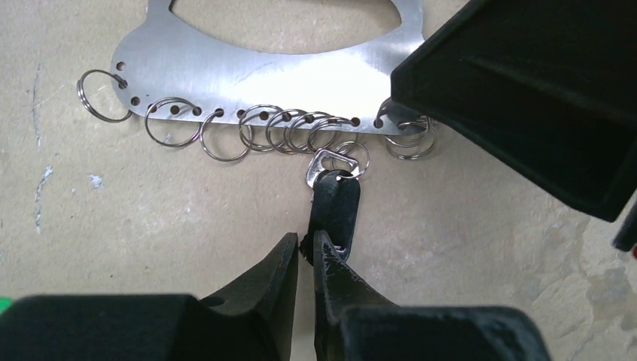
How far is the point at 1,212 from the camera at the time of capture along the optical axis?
14.4 centimetres

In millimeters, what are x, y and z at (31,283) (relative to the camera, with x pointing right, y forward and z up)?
(-133, 146, -46)

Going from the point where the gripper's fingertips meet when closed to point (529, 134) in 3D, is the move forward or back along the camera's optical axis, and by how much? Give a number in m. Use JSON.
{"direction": "back", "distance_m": 0.063}

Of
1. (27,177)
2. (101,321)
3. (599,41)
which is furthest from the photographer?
(27,177)

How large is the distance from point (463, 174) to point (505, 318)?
0.449ft

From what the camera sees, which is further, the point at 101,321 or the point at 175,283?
the point at 175,283

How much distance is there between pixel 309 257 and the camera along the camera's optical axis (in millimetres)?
152

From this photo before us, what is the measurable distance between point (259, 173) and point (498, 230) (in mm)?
122

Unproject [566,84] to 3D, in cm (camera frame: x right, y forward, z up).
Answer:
(5.5, 7.2, 2.2)

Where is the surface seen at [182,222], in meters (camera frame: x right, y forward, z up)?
(-0.065, 0.150, -0.018)

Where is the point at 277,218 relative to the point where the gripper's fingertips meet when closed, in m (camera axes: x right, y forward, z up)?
(-0.014, 0.005, 0.008)

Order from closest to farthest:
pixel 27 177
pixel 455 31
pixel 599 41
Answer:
pixel 599 41 < pixel 455 31 < pixel 27 177

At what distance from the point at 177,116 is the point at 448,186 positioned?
0.436 ft

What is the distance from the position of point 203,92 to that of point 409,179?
0.105 metres

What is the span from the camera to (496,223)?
16.1 centimetres

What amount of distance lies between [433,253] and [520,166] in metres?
0.083

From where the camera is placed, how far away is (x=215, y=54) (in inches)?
5.81

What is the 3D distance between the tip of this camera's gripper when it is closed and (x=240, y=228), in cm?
3.2

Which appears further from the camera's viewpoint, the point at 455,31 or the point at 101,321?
the point at 455,31

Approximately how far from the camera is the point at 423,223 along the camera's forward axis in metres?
0.159

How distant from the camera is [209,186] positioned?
150 mm

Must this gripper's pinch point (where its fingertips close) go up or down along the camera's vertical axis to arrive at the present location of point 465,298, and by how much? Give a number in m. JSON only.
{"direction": "down", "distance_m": 0.033}

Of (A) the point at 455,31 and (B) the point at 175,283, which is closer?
(A) the point at 455,31

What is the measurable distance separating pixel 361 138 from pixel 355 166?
0.55 inches

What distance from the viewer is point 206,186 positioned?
0.492 ft

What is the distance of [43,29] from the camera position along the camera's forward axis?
142 mm

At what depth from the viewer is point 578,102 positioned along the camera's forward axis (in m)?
0.069
